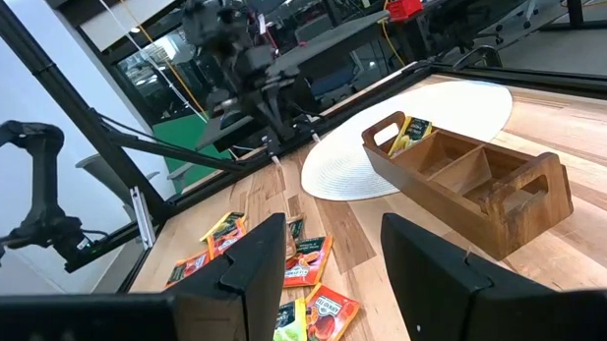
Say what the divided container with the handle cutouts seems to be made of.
It seems to be made of brown wood.
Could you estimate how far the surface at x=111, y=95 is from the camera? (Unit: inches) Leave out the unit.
133.4
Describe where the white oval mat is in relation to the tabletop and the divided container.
The white oval mat lies on the tabletop, partly behind and beside the divided container.
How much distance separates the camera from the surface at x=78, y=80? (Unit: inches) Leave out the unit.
123.7
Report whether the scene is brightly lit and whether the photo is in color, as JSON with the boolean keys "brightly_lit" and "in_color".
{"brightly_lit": true, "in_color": true}
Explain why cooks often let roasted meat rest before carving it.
Resting lets the juices settle back through the meat so fewer run out when it is cut.
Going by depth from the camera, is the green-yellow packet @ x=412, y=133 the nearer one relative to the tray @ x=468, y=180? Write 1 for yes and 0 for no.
0
